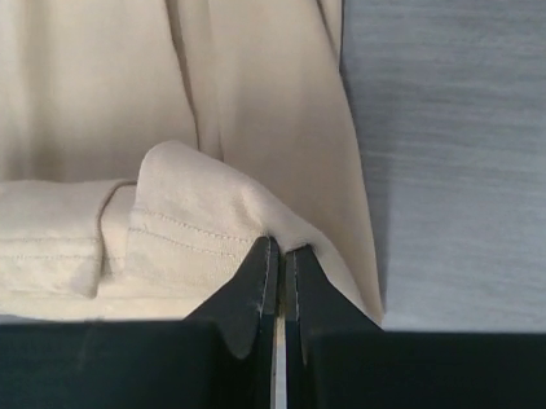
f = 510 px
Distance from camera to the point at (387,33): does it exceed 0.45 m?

No.

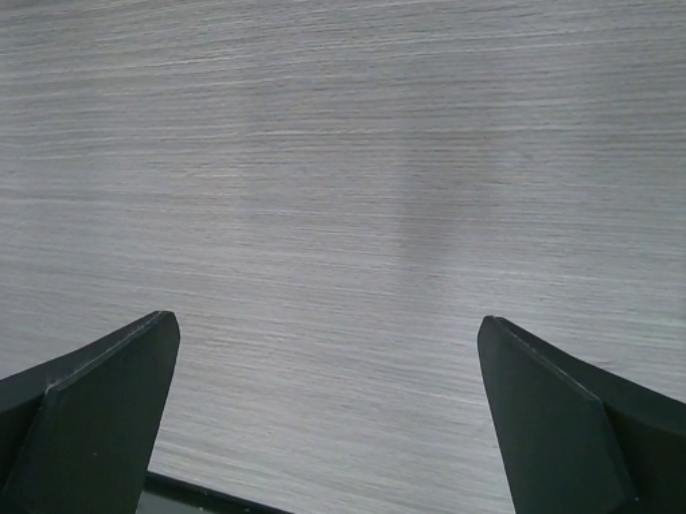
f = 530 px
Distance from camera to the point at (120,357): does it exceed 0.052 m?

Yes.

